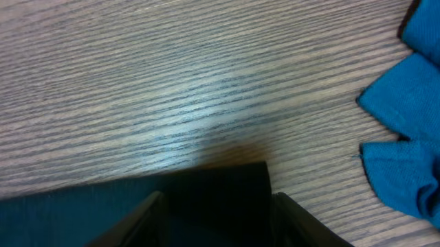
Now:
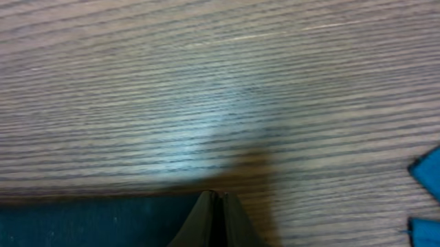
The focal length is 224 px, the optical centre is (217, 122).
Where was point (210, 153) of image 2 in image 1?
[172, 110]
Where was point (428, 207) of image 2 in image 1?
[376, 132]
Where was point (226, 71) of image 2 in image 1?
[177, 31]
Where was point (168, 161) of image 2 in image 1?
[132, 124]
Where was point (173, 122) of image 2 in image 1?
[132, 86]
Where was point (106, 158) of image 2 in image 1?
[70, 130]
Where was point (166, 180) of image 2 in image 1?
[131, 142]
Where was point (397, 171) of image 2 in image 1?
[346, 104]
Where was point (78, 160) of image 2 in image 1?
[41, 136]
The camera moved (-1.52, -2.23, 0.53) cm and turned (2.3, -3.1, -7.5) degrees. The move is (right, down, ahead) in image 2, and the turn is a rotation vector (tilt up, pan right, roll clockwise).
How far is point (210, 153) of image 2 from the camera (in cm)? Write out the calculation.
In image 1: (172, 110)
Lens distortion: small
Corrected for the turn = (172, 110) rotated by (-2.3, 3.1, 7.5) degrees = (186, 114)
Parallax in y = 114 − 153 = -39 px
Pixels from centre = 114 − 122 = -8 px
Depth = (focal length × move down − pixels from centre × move ahead) ÷ parallax = (224 × (-2.23) − (-8) × 0.53) ÷ (-39) = (-499.52 − (-4.24)) ÷ (-39) = -495.28 ÷ (-39) = 12.7 cm
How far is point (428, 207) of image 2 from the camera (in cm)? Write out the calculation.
In image 1: (376, 132)
Lens distortion: small
Corrected for the turn = (376, 132) rotated by (-2.3, 3.1, 7.5) degrees = (392, 164)
Parallax in y = 164 − 207 = -43 px
Pixels from centre = 164 − 122 = 42 px
Depth = (focal length × move down − pixels from centre × move ahead) ÷ parallax = (224 × (-2.23) − 42 × 0.53) ÷ (-43) = (-499.52 − 22.26) ÷ (-43) = -521.78 ÷ (-43) = 12.1 cm
